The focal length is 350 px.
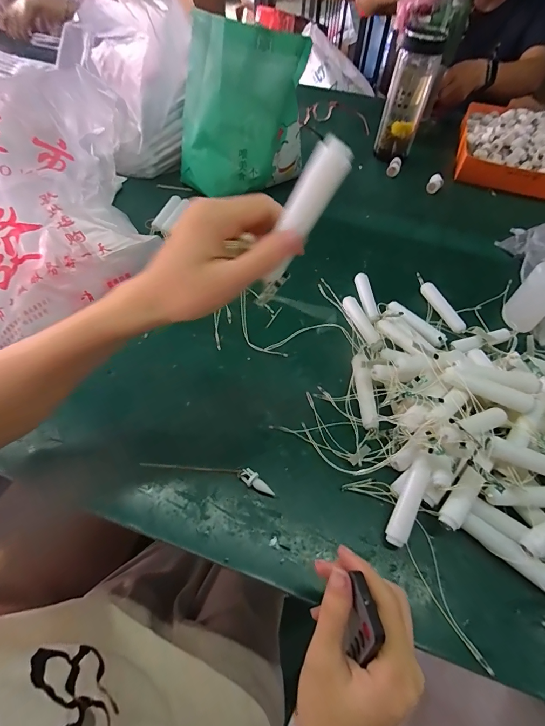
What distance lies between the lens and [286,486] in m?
0.357

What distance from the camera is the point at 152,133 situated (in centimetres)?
68.8

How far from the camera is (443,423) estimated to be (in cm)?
33.2

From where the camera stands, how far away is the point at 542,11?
89.2 cm

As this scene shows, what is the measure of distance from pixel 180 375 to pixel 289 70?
45.9 centimetres

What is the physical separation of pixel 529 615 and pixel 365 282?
16.06 inches

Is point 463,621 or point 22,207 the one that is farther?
point 22,207

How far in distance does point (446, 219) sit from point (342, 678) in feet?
2.254

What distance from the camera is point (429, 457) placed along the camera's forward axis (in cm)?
33.1

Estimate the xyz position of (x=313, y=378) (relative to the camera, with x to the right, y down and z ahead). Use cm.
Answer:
(5.0, 1.9, 43.3)

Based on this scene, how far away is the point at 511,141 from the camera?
0.703 meters

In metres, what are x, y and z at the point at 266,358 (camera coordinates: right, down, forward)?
(-0.007, -0.006, 0.452)

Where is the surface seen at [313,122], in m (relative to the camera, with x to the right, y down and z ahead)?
(0.101, -0.589, 0.866)

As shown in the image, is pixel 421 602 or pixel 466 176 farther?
pixel 466 176

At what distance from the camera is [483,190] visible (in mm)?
711

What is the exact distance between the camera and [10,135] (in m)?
0.377

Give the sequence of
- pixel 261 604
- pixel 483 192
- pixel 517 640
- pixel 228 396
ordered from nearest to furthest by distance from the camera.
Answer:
pixel 517 640, pixel 228 396, pixel 261 604, pixel 483 192

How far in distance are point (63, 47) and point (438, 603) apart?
98.0 centimetres

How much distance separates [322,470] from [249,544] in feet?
0.327

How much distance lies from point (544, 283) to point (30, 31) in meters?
1.627

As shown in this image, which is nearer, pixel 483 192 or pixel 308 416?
pixel 308 416

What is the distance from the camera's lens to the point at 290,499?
35.0 centimetres

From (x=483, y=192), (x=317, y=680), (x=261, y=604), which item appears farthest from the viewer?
(x=483, y=192)
